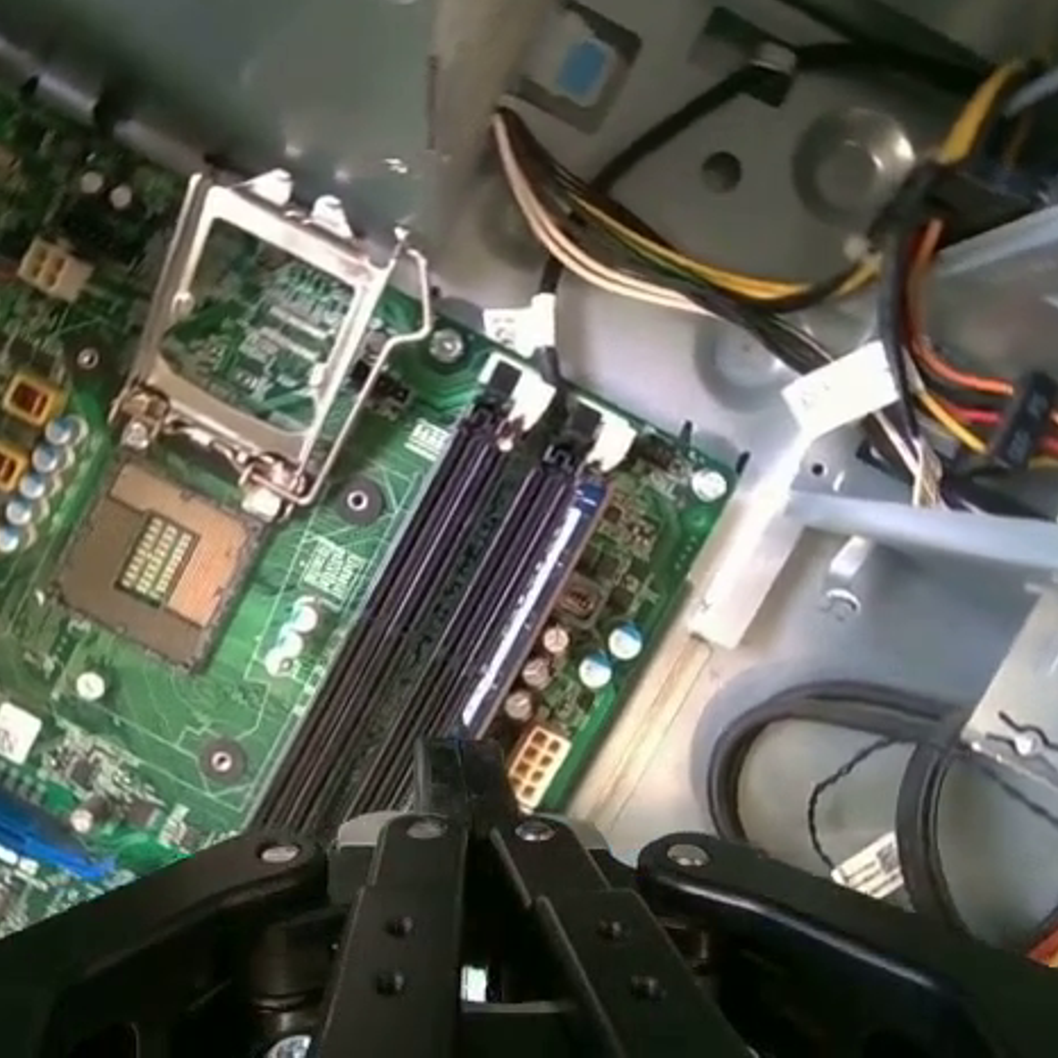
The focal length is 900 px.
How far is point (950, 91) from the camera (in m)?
0.213
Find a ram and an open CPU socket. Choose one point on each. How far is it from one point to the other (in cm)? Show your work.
Ram: at (548, 577), depth ≈ 20.1 cm
Open CPU socket: at (157, 564), depth ≈ 22.4 cm
Difference across the image ≈ 9.3 cm
Depth difference = 22.4 − 20.1 = 2.3 cm
Total distance = √(difference across the image² + depth difference²) = √(9.3² + 2.3²) = 9.6 cm
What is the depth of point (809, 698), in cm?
23.0
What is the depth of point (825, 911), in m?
0.095
